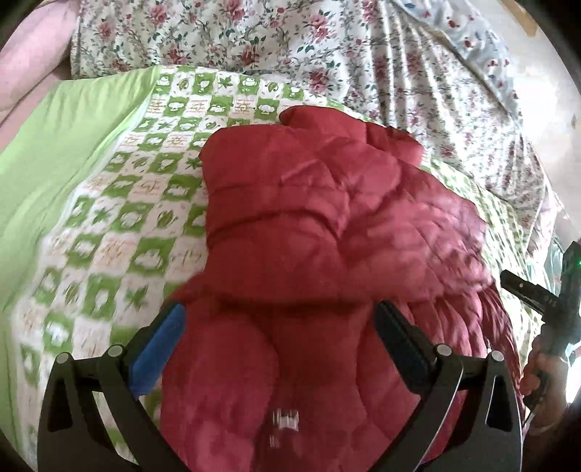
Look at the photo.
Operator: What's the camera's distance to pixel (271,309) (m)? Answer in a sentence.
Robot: I'd say 0.152 meters.
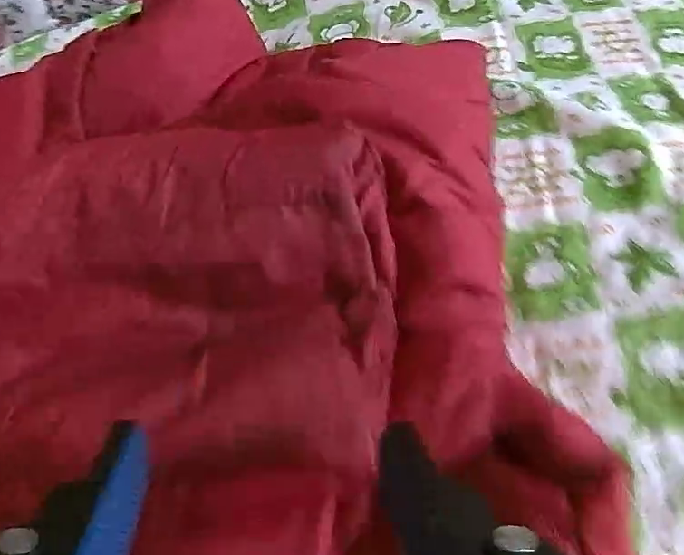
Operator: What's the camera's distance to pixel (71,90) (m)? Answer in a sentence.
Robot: I'd say 0.293 meters.
